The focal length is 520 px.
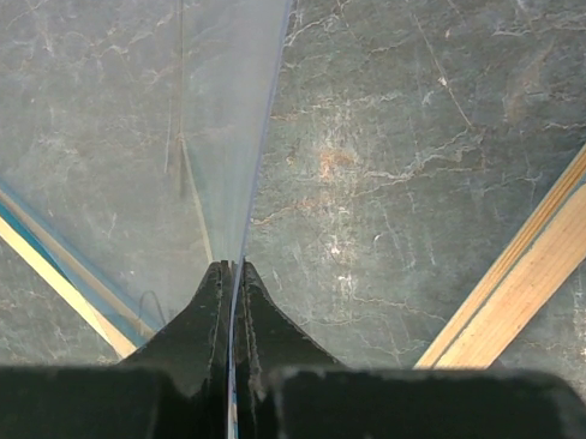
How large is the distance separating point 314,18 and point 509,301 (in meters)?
0.133

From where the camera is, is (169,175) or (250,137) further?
(169,175)

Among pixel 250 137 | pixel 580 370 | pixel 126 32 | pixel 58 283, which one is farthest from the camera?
pixel 58 283

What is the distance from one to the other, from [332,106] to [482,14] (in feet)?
0.211

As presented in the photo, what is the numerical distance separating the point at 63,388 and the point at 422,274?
0.201m

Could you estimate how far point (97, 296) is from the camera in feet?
1.021

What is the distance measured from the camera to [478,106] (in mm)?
194

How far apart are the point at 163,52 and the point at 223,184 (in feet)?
0.240

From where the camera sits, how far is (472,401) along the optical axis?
0.034 m

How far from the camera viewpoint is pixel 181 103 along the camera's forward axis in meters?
0.257

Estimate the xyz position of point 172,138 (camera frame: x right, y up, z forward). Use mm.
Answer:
(-64, 43, 267)

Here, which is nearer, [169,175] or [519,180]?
[519,180]

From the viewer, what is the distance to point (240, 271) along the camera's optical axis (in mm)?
131

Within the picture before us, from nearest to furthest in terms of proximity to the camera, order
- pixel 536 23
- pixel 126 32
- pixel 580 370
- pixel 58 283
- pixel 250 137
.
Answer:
pixel 536 23 → pixel 580 370 → pixel 250 137 → pixel 126 32 → pixel 58 283

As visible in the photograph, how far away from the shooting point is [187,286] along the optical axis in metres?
0.289

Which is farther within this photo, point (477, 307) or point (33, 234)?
point (33, 234)

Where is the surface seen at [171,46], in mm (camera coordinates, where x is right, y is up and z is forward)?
(-61, 86, 252)

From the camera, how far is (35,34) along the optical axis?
29.9 centimetres

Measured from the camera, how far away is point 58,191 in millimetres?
325

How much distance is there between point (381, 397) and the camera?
0.033 m

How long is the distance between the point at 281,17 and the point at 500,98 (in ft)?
0.308

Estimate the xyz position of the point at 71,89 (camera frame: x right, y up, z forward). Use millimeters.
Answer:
(-132, 77, 295)
